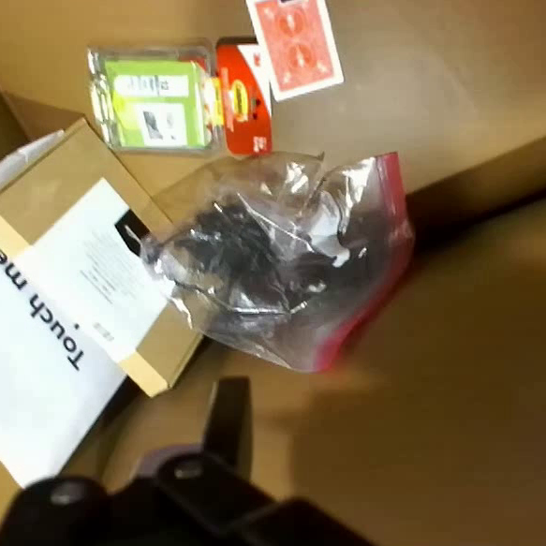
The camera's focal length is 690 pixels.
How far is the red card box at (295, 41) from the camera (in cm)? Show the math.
Actual span: about 6.7 cm
Opposite edges: (261, 51), (332, 31)
Span in pixels = sqrt((332 - 261)^2 + (51 - 31)^2) = 74 px
Distance from the camera = focal length * actual span / span in pixels = 690 * 6.7 / 74 = 62.5 cm
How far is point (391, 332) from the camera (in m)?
0.62
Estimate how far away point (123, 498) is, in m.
0.12
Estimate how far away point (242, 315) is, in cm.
67.0
